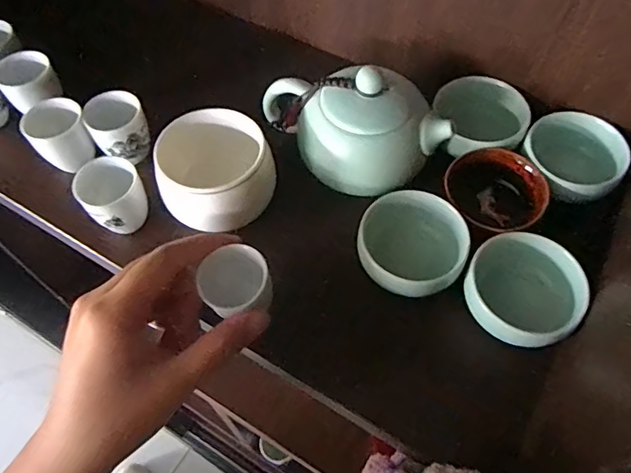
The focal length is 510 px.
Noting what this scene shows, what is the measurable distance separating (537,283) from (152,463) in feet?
4.031

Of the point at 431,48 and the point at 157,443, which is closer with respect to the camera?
the point at 431,48

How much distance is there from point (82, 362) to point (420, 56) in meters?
0.291

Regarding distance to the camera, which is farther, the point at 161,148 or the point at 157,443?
the point at 157,443

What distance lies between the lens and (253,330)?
0.254m

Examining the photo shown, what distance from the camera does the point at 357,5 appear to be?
0.357m

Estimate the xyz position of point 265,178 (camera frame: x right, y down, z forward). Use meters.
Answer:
(-0.029, -0.033, 0.298)

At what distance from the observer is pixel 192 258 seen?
25.9 centimetres

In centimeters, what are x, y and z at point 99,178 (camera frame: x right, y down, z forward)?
(-13.0, -3.5, 30.8)

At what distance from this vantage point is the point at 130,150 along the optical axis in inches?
13.14

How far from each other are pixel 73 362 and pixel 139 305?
0.039 metres

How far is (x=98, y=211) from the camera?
11.45 inches

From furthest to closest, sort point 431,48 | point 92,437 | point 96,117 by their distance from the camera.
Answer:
point 431,48, point 96,117, point 92,437

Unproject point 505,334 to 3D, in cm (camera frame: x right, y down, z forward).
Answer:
(9.7, 5.1, 26.4)

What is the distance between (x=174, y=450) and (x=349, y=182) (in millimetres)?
1166

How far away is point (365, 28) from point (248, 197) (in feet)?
0.537

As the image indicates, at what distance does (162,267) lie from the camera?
24.5 cm

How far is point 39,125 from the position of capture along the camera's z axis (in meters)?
0.331

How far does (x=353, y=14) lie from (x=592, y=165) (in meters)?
0.190

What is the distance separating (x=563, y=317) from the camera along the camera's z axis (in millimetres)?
260

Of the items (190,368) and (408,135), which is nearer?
(190,368)

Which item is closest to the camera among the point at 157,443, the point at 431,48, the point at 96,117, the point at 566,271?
the point at 566,271

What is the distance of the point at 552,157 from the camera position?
13.22 inches
